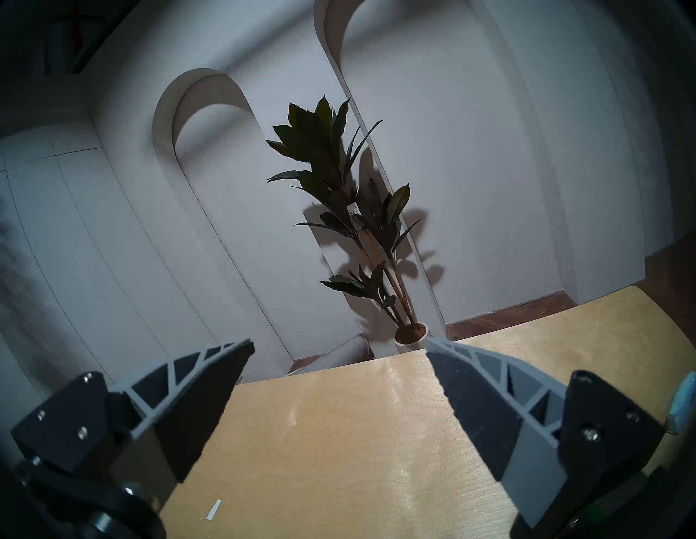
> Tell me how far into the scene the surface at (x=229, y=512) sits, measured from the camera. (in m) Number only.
0.38
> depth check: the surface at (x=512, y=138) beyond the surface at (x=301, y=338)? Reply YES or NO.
NO
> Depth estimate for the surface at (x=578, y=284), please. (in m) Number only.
1.29
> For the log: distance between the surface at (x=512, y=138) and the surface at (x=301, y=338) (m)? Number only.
1.98
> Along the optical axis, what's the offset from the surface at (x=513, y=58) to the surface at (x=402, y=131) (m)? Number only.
0.42
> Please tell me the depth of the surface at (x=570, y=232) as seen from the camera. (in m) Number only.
1.20
